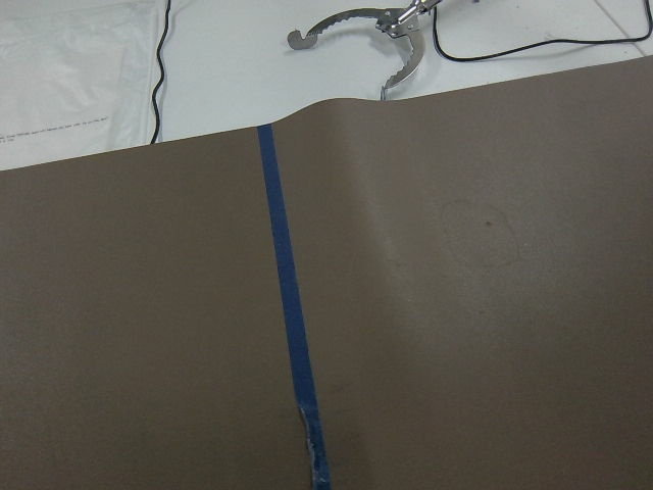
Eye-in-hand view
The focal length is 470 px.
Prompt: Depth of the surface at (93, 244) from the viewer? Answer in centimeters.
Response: 29.0 cm.

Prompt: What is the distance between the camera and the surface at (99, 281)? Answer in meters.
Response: 0.276 m.

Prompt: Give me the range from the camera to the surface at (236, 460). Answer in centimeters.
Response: 21.7 cm.

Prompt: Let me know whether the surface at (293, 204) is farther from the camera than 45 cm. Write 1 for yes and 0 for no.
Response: 0

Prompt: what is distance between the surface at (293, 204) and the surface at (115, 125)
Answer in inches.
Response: 12.1 in.

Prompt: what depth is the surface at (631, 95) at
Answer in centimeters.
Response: 32.6 cm.

